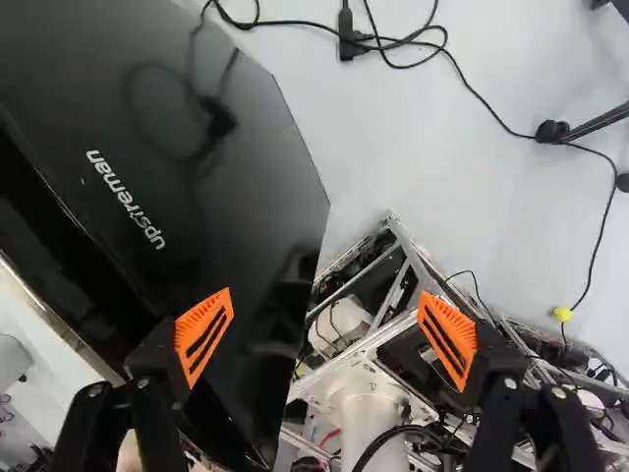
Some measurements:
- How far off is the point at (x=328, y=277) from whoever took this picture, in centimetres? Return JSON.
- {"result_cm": 94.0}
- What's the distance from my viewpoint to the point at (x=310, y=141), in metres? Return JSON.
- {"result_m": 0.823}
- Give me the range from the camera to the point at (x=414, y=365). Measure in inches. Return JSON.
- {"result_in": 19.5}
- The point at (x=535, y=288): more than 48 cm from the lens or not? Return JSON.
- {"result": true}
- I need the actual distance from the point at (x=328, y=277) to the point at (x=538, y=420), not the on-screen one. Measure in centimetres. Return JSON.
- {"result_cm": 84.4}
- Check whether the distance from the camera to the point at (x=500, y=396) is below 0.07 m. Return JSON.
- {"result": false}
